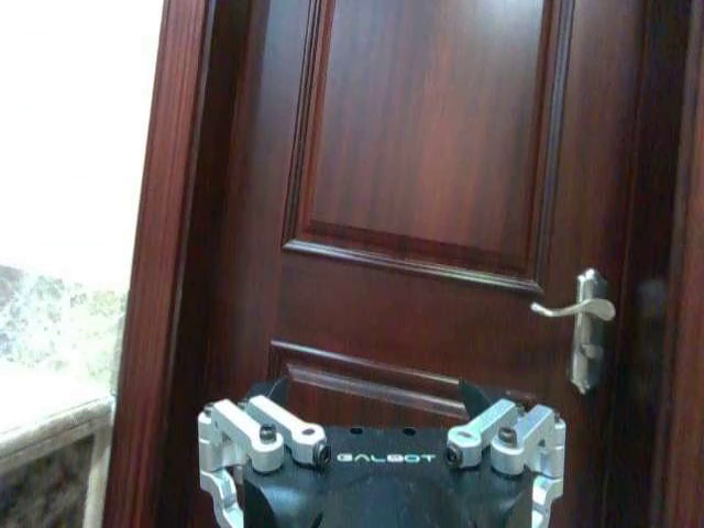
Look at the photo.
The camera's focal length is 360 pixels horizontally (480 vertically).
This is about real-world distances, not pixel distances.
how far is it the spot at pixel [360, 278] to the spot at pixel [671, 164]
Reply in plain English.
From the spot at pixel [360, 278] to the spot at pixel [671, 164] it is 17.9 inches.

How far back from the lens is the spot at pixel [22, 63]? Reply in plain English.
The spot at pixel [22, 63] sits 22.9 inches from the camera.

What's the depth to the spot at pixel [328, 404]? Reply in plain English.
From where the picture was taken, the spot at pixel [328, 404] is about 23.5 inches away.

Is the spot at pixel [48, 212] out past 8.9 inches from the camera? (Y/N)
Y

